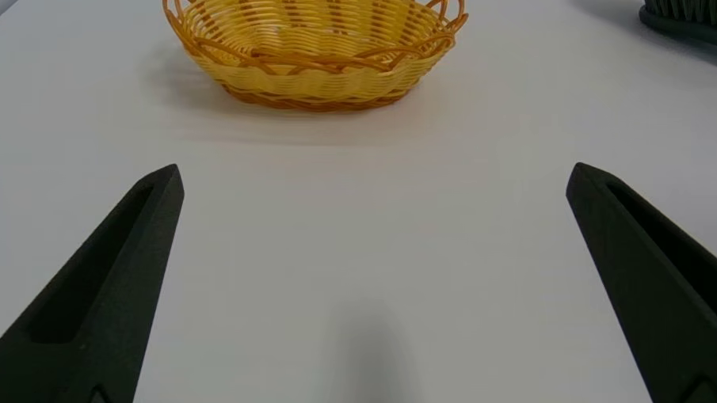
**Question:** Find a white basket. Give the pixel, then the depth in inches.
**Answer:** I don't see a white basket.

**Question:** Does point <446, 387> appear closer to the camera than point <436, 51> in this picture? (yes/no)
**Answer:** Yes.

